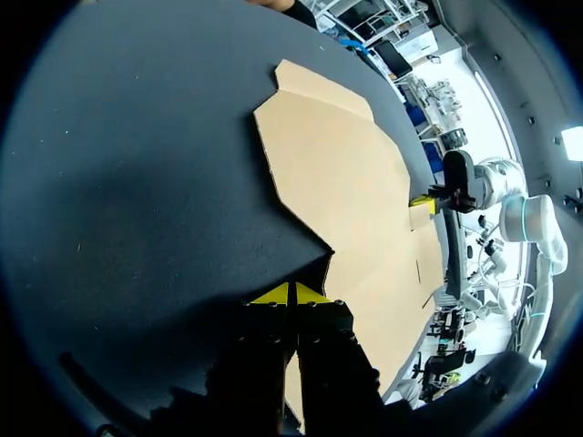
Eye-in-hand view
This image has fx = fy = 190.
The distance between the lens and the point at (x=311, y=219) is 4.9 inches.
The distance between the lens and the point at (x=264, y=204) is 4.3 inches.
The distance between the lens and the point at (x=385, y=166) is 8.8 inches.
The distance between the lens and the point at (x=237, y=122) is 4.3 inches.
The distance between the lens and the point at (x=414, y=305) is 8.7 inches.
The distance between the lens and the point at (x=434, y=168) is 128.8 inches.
